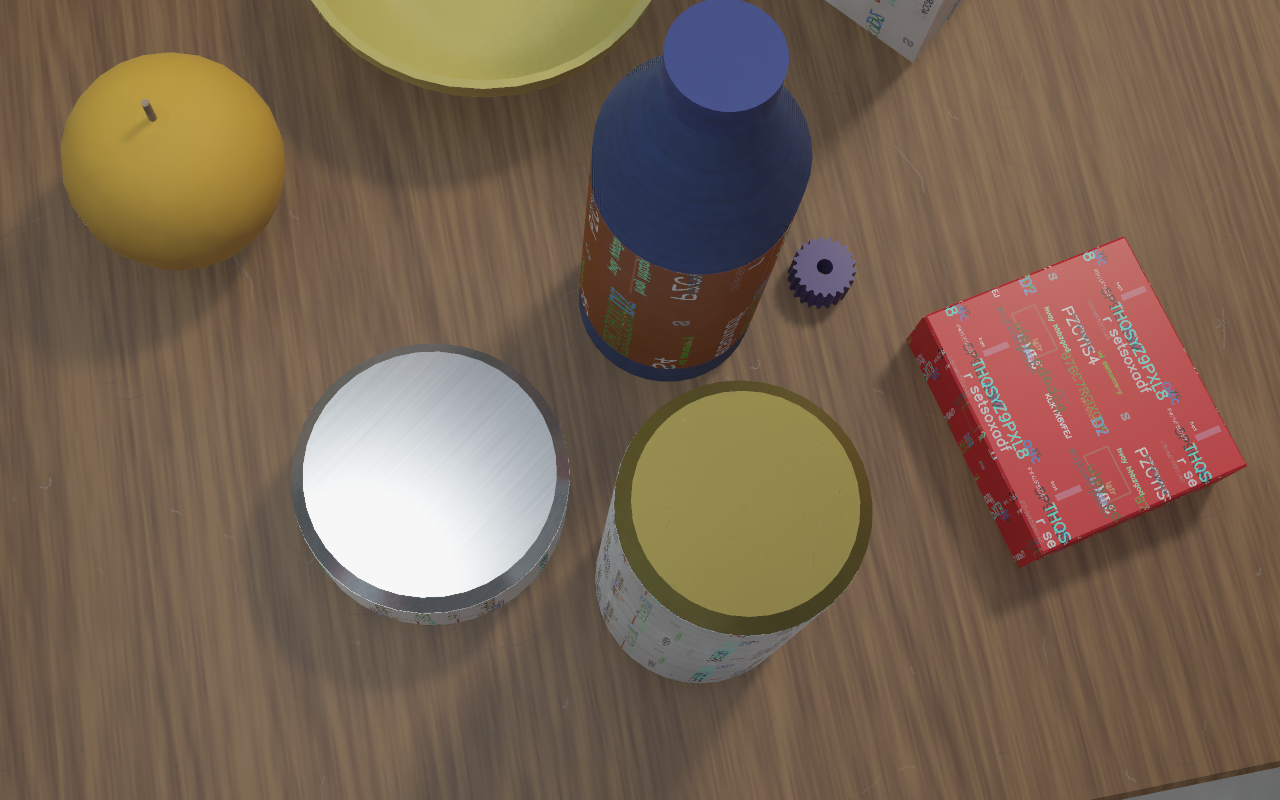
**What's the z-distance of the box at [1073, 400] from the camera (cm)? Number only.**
51.4

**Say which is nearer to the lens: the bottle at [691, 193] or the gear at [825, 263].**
bottle

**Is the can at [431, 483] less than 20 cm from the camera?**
No.

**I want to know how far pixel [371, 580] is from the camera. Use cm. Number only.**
47.4

